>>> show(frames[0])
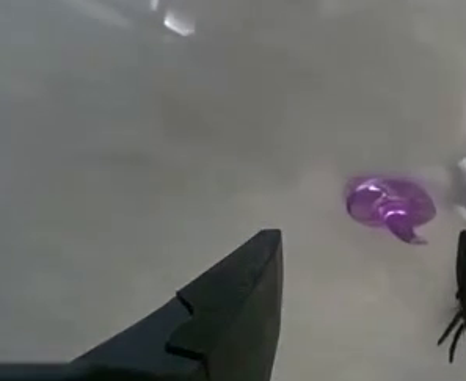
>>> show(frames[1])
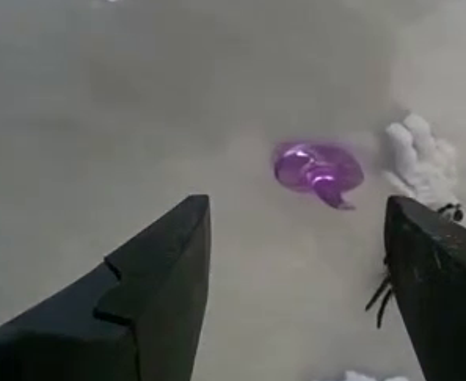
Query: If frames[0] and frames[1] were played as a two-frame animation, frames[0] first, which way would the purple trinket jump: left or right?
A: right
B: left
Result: B
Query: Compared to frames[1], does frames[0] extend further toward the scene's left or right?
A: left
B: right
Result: A
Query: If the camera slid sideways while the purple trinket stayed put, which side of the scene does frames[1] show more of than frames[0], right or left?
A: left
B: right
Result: B
